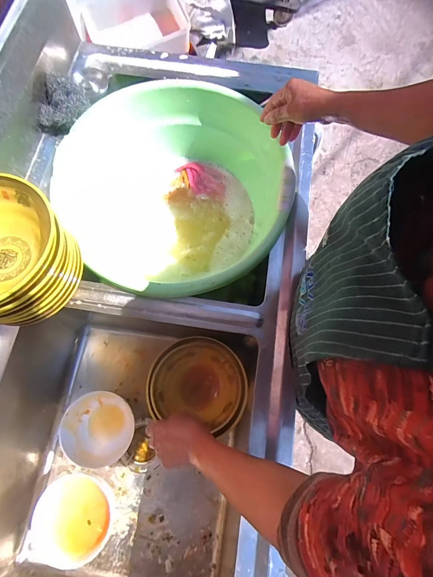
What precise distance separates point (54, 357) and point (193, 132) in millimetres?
631

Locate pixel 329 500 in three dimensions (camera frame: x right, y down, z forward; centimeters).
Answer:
(8.6, 16.1, 21.9)

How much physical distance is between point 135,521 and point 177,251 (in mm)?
598

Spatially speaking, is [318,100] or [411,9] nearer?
[318,100]

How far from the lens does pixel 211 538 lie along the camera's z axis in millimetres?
604

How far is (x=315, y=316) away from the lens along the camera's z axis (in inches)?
11.09

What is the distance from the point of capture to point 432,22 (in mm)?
1562

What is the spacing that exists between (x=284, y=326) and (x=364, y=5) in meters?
1.957

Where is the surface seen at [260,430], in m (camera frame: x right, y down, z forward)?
(0.069, 0.221, 0.449)

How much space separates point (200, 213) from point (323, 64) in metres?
1.343

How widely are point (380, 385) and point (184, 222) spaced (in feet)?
2.020

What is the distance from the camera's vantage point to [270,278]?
52.1 centimetres

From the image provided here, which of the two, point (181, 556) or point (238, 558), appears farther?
point (181, 556)

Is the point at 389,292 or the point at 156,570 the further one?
the point at 156,570

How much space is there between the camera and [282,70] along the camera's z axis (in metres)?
0.639

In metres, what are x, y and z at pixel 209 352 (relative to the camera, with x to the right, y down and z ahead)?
(-0.014, 0.133, 0.602)

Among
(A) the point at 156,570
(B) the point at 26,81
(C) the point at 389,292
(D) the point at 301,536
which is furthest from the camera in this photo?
(A) the point at 156,570

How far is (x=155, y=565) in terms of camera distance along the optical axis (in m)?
0.586

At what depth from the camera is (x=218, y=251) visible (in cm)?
69.9

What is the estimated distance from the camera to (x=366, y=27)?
1.507 meters

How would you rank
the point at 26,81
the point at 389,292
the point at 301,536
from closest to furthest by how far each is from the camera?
the point at 389,292 < the point at 301,536 < the point at 26,81

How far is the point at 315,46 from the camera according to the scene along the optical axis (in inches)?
57.73

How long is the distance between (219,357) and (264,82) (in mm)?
605
